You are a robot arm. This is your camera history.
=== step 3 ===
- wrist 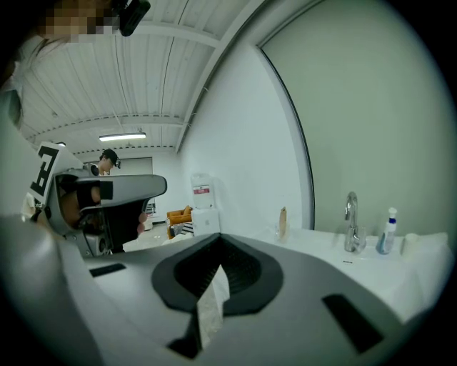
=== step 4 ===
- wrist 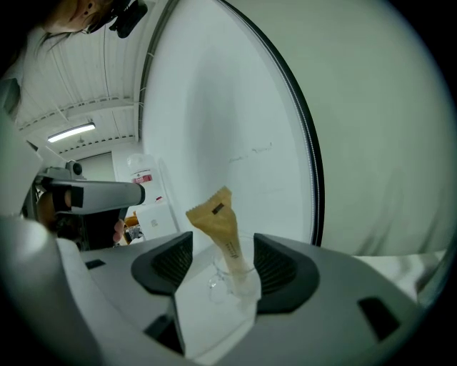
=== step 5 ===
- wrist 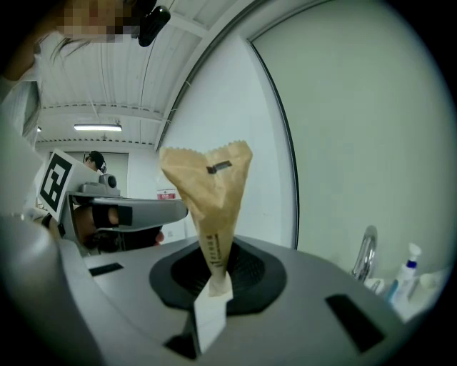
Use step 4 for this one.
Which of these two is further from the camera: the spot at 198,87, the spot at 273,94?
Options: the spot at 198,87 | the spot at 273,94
the spot at 198,87

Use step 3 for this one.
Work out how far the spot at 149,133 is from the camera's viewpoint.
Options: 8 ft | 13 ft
8 ft

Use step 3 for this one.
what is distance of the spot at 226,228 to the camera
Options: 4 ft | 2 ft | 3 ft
4 ft

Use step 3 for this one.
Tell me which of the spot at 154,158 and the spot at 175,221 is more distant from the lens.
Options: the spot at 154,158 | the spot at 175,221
the spot at 154,158

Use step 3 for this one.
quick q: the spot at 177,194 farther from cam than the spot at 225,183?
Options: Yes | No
Yes

